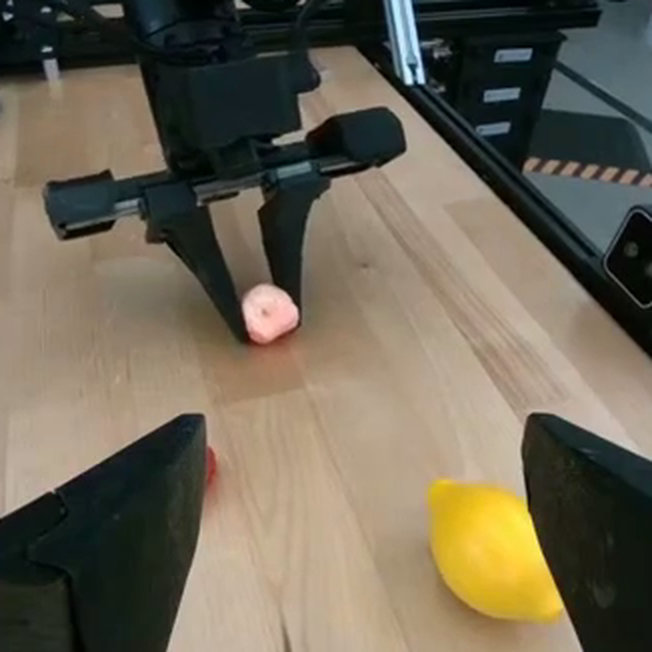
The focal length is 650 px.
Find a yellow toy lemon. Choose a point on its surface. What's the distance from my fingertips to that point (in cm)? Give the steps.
Where the fingertips would meet: pixel (358, 447), depth ≈ 11.0 cm
Yellow toy lemon: pixel (485, 547), depth ≈ 22.6 cm
Forward = object depth − fingertip depth = 22.6 − 11.0 = 11.6 cm
Right of the fingertips ≈ 5.5 cm
Down from the fingertips ≈ 5.5 cm
Distance = √(forward² + right² + down²) = √(11.6² + 5.5² + 5.5²) = 14.0 cm
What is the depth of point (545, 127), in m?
2.419
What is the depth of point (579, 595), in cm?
8.3
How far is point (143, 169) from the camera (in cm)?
47.3
